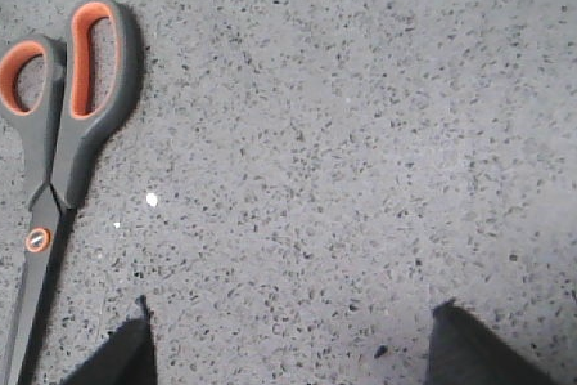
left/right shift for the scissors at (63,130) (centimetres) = left by 10.1
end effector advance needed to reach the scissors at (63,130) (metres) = 0.176
